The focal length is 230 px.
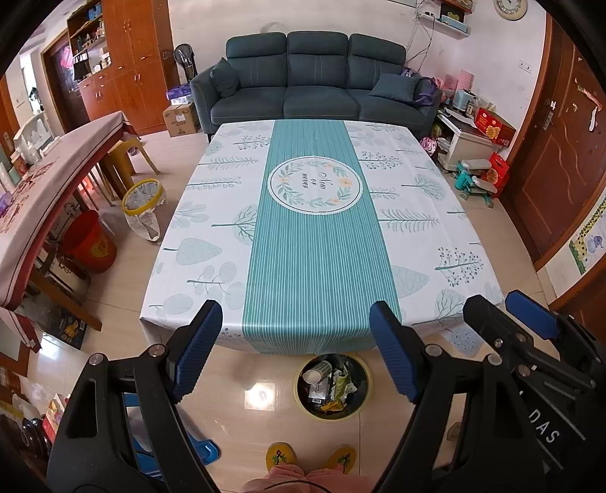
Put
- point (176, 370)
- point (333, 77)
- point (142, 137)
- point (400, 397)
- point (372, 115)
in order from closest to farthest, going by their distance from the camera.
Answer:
1. point (176, 370)
2. point (400, 397)
3. point (372, 115)
4. point (333, 77)
5. point (142, 137)

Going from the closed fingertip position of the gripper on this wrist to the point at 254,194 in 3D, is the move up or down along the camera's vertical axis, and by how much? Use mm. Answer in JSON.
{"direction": "up", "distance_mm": 123}

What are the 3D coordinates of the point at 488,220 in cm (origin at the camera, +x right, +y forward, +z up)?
(146.5, 134.9, 13.5)

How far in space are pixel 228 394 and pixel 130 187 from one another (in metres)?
1.463

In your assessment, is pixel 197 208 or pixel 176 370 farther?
pixel 197 208

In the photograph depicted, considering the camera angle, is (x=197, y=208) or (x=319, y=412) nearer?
(x=197, y=208)

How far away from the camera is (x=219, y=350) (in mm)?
858

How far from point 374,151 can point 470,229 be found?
324 mm

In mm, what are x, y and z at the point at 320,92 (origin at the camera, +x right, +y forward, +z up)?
(193, 1665, 1204)

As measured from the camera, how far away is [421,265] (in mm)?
360

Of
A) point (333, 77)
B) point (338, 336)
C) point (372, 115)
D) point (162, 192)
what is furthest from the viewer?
point (333, 77)

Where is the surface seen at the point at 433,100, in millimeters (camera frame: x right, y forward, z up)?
(1097, 1411, 1109)

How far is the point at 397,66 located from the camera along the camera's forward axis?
168.9cm

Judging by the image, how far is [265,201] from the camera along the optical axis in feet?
1.484

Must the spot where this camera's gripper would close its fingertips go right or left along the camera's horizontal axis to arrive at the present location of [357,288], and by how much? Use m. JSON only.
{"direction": "right", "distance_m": 0.091}

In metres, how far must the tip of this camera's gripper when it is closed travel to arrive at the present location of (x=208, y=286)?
0.252

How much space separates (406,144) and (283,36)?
6.212ft

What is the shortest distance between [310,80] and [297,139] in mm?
1696

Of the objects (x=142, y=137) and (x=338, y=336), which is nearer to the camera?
(x=338, y=336)

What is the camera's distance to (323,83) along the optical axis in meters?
1.830

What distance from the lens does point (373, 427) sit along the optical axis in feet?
2.144

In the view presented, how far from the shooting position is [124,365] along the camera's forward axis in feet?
0.211

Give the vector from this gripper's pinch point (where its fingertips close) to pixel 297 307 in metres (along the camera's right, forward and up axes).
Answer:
(0.000, 0.189, -0.063)

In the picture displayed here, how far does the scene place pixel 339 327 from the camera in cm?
30.1

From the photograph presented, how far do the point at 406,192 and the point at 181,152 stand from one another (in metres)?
1.977

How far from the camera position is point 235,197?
46.4 cm

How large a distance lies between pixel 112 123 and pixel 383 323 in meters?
1.377
